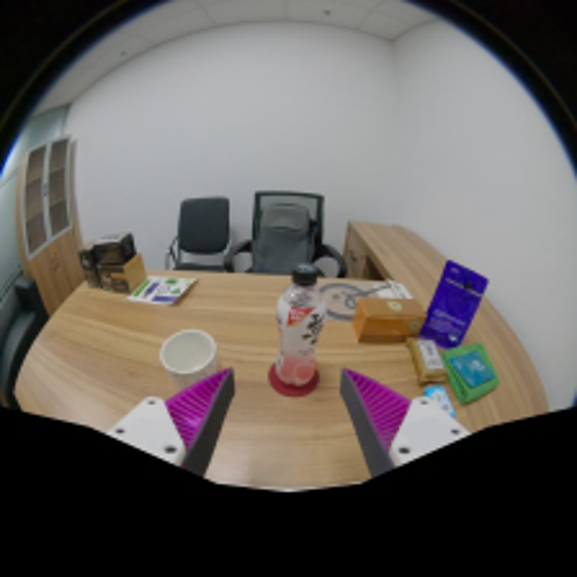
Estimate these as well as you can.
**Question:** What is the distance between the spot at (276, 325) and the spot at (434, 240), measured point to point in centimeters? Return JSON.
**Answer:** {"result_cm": 111.9}

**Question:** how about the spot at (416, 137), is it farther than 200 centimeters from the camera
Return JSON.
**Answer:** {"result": false}

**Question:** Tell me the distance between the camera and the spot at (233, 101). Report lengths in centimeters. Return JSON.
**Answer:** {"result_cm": 117.6}

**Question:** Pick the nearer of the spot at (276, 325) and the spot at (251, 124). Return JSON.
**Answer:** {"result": "spot at (276, 325)"}

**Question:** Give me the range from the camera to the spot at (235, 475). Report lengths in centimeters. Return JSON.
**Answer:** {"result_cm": 21.6}

